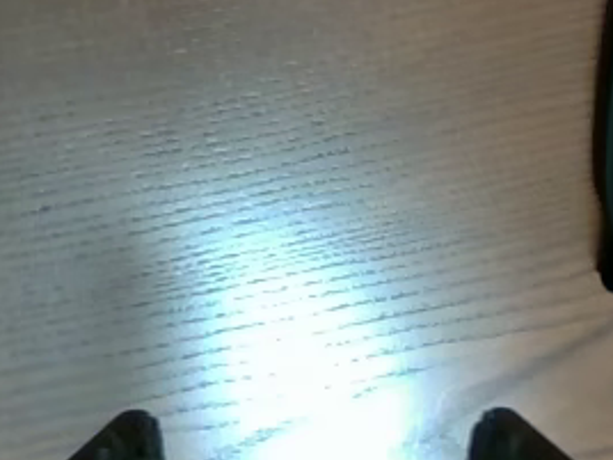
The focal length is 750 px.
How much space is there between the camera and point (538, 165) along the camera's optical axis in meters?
0.280

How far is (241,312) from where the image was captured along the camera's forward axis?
0.910 ft

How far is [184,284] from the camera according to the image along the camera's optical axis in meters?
0.268

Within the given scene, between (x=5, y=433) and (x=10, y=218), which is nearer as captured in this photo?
(x=10, y=218)

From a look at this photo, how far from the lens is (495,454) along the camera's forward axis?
8.4 centimetres

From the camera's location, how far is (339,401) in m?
0.303

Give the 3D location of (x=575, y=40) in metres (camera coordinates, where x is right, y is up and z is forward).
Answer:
(0.097, 0.069, 0.263)

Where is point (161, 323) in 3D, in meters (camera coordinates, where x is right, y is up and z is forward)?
(-0.052, -0.034, 0.272)

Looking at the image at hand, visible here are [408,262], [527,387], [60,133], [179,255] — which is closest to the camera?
[60,133]

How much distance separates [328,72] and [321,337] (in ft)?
0.337

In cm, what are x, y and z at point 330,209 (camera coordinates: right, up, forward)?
(0.9, 0.8, 26.9)

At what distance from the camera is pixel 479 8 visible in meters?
0.251

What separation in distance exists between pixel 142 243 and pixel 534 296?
15.7cm

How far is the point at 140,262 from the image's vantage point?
0.261 m

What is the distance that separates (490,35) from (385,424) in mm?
162

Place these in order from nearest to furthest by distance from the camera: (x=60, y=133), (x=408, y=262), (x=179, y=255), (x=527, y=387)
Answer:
1. (x=60, y=133)
2. (x=179, y=255)
3. (x=408, y=262)
4. (x=527, y=387)

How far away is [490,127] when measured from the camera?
0.269 meters

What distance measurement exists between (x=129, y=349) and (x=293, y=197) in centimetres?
8.1

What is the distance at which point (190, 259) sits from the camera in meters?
0.265

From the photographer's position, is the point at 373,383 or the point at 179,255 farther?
the point at 373,383

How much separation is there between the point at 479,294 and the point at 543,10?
0.111 metres

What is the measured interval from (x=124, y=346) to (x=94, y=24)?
4.53 inches

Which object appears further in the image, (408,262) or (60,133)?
(408,262)
